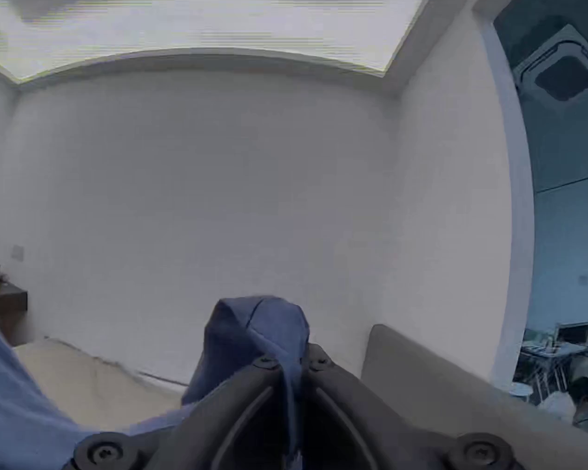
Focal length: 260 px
> Which is nearer to us in this shot, the surface at column 225, row 106 or the surface at column 411, row 43? Tell me briefly.
Closer: the surface at column 411, row 43
> Please determine whether the surface at column 420, row 370 is closer to the camera than the surface at column 100, row 240. Return a boolean.
True
> From this vantage point, how far off is the surface at column 167, row 115 (cm)? No need to be exact. Tell me briefly.
136 centimeters from the camera.
> Are the camera and the surface at column 120, row 325 separated by more than 95 centimeters? Return a boolean.
True
